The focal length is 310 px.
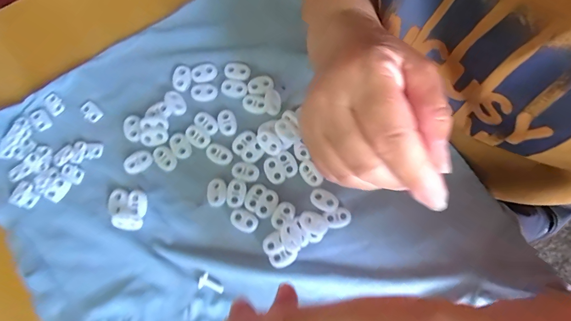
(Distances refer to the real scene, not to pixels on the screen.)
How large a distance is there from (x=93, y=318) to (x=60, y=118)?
0.165m

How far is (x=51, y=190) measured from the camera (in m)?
0.246

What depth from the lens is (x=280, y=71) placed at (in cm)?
26.6

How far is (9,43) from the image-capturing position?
1.086 feet

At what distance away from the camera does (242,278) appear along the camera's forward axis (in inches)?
9.16

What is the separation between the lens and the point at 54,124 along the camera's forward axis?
0.260 m

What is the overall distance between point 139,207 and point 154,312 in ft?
0.262

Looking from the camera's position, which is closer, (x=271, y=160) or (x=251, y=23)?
(x=271, y=160)

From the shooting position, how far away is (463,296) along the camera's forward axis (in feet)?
0.737

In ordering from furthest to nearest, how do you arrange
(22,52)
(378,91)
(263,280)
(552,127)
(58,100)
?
(22,52), (58,100), (263,280), (552,127), (378,91)

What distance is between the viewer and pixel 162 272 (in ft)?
0.775

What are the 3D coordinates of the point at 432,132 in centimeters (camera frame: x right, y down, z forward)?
(7.4, -1.4, 15.4)

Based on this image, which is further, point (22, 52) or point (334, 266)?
point (22, 52)

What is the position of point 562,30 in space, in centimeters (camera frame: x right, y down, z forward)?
(12.9, -6.1, 14.3)

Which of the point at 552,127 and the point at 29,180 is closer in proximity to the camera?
the point at 552,127

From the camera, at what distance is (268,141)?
0.245 m

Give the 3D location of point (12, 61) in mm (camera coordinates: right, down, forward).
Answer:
(-317, -115, 354)

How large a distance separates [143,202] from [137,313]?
0.270 ft

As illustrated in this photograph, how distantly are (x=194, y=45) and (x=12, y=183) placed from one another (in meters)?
0.188

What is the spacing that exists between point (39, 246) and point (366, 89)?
266 mm

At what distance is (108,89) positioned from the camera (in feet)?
0.881

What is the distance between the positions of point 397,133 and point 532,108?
0.326ft

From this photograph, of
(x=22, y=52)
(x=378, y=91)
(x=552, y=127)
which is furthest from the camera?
(x=22, y=52)
